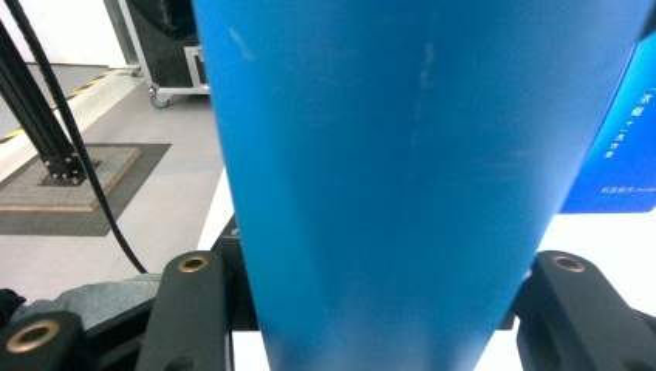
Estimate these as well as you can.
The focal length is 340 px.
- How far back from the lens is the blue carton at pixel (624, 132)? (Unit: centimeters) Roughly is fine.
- Its depth is about 24 centimeters.
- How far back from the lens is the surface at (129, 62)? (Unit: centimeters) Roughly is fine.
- Its depth is about 226 centimeters.
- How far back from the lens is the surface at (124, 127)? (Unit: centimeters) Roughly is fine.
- Its depth is about 169 centimeters.
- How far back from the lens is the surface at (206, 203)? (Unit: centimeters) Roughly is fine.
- Its depth is about 124 centimeters.
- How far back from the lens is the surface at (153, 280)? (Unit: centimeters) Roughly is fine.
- Its depth is about 35 centimeters.
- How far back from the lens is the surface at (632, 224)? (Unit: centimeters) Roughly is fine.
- Its depth is about 28 centimeters.
